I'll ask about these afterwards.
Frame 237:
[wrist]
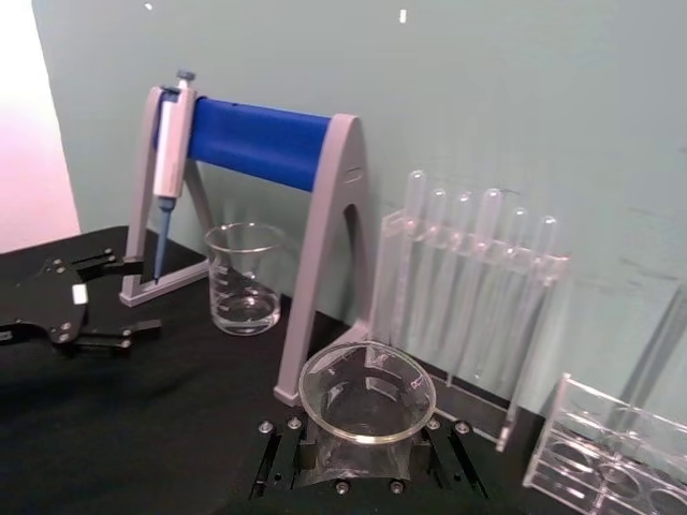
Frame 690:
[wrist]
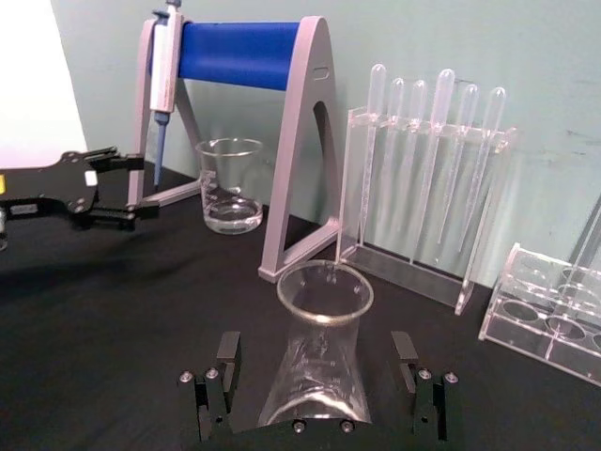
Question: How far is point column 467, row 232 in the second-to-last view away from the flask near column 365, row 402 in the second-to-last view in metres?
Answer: ~0.238 m.

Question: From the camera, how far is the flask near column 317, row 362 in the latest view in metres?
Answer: ~0.179 m.

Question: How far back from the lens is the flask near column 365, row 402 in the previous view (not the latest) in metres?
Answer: ~0.163 m.

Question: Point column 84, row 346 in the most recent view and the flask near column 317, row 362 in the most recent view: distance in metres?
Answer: ~0.253 m.

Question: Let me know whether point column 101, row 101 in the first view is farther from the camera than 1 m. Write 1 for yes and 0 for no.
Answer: 0

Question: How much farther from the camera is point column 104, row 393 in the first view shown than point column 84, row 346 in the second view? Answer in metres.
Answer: 0.084 m.

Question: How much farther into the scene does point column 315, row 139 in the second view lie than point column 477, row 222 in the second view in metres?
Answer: ~0.096 m.

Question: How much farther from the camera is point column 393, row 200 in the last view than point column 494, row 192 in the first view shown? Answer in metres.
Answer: 0.129 m.

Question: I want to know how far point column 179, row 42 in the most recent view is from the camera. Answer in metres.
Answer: ~0.459 m.

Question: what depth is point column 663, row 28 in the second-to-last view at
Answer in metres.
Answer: ~0.287 m.

